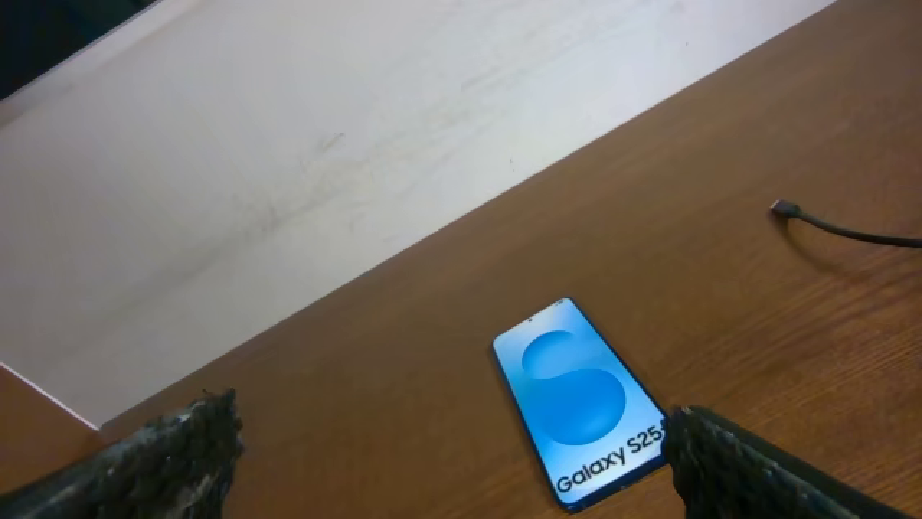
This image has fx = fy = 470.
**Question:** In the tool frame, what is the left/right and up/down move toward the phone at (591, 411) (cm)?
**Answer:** 8.0 centimetres right, 13.8 centimetres down

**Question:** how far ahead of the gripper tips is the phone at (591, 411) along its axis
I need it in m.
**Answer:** About 0.146 metres

